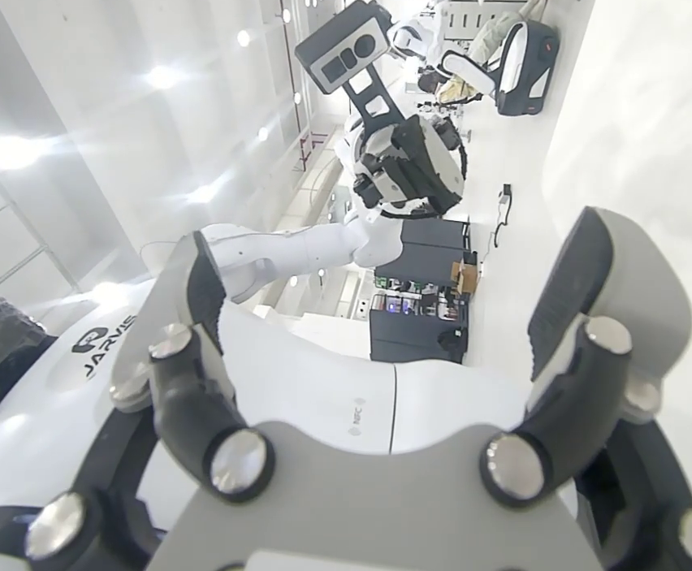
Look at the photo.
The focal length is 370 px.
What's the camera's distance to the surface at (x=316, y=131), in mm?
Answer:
I'd say 7055 mm.
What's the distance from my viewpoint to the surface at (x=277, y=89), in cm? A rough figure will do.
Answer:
It's about 623 cm away.
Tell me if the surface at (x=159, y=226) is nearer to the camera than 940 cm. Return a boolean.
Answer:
True
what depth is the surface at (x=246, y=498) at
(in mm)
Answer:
The depth is 67 mm.
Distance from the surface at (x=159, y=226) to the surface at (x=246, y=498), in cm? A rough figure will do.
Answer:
My estimate is 570 cm.
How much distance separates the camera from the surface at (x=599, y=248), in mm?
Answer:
About 79 mm.
